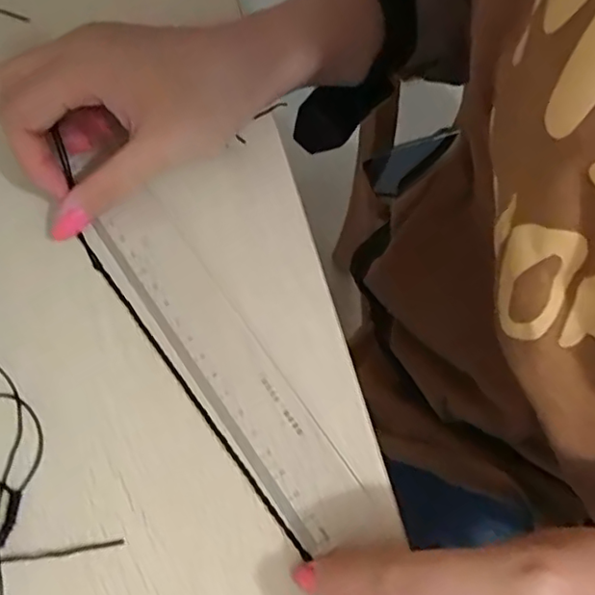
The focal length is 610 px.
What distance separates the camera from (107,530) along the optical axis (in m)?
0.236

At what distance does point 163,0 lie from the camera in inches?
22.87

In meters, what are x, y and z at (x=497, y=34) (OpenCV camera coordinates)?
(0.079, -0.104, 0.239)

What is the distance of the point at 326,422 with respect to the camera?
25.3cm

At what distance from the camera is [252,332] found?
0.266m

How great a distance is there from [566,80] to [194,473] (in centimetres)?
19.5

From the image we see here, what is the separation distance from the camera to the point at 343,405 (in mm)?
254

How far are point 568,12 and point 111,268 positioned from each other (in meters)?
0.206

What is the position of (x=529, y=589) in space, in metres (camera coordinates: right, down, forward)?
(0.066, 0.083, 0.172)

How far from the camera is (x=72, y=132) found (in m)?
0.271

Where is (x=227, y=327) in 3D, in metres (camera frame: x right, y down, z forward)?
(-0.031, 0.013, 0.267)

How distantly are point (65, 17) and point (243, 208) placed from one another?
357 mm

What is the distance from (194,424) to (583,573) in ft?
0.488

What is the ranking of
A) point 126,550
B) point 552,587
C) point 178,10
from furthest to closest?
point 178,10, point 126,550, point 552,587

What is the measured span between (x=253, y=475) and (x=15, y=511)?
0.093 meters

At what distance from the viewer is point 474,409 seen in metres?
0.378

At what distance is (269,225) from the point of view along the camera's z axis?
0.283 meters

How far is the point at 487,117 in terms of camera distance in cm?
26.0

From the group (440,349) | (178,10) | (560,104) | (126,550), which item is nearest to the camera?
(560,104)

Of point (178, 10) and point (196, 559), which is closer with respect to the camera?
point (196, 559)

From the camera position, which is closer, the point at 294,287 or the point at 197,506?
the point at 197,506

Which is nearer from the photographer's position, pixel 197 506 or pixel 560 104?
pixel 560 104
